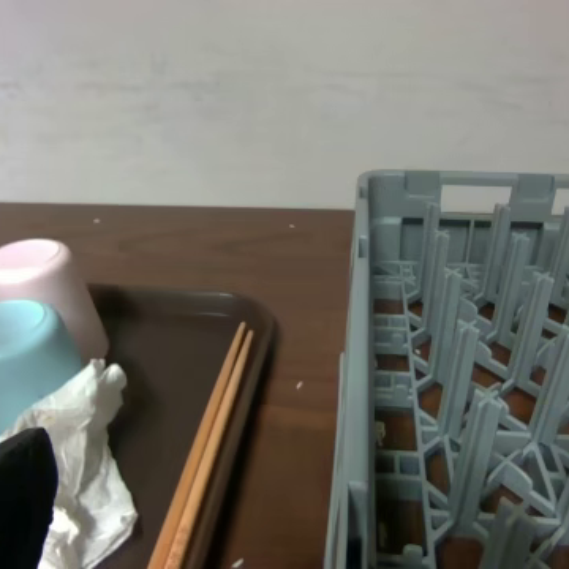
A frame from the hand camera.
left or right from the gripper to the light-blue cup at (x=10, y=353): left
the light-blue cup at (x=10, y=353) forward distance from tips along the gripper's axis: 5.5 inches
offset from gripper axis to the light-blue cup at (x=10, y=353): 5.9 inches left, 2.5 inches down
